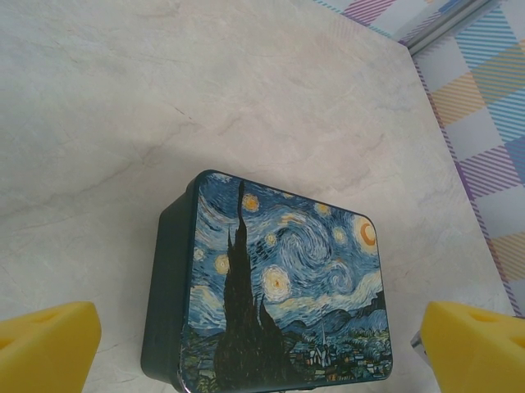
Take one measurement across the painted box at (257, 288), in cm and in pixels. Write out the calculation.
Physical size ≈ 18.2 cm
Edge pixels: (153, 275), (384, 305)
Size in the image = sqrt((384 - 153)^2 + (305 - 275)^2) = 233 px
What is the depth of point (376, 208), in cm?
43.6
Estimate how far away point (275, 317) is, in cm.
19.8
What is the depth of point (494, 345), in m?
0.07
